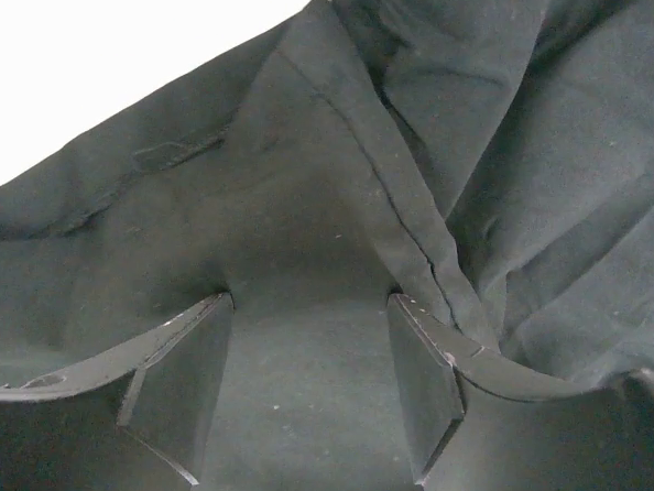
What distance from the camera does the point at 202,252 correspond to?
0.484 ft

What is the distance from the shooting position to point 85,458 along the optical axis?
0.199ft

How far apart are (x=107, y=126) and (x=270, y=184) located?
0.206 feet

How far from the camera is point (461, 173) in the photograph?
0.471ft

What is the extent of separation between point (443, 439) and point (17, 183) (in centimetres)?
16.4

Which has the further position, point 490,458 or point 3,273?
point 3,273

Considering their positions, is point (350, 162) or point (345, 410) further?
point (345, 410)

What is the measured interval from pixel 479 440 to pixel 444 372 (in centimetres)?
1.9

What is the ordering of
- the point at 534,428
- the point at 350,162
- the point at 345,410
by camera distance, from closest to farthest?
the point at 534,428
the point at 350,162
the point at 345,410

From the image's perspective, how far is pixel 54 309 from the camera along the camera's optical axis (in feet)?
0.524

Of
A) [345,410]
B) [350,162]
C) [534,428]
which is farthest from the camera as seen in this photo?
[345,410]

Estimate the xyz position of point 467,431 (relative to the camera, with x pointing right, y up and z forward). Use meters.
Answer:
(0.022, -0.029, 0.068)

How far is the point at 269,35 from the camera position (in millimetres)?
139

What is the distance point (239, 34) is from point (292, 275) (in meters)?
0.086

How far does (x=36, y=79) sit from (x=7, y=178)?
0.039m

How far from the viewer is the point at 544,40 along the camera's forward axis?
5.66 inches

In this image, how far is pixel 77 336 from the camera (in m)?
0.158

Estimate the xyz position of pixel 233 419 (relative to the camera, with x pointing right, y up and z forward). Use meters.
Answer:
(-0.039, -0.073, 0.179)

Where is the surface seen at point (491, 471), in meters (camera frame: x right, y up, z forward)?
(0.024, -0.033, 0.062)

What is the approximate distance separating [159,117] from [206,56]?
28 mm

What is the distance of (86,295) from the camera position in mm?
159

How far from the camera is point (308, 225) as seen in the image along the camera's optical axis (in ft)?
0.474

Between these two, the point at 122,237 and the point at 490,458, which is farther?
the point at 122,237
